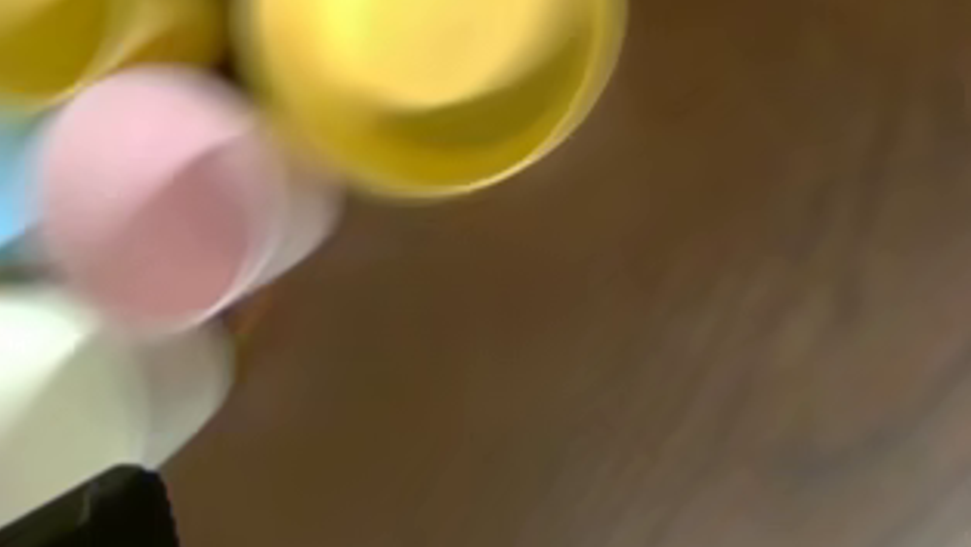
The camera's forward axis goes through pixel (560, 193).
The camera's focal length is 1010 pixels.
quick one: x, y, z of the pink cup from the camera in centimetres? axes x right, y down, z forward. (-11.1, 0.5, 29.7)
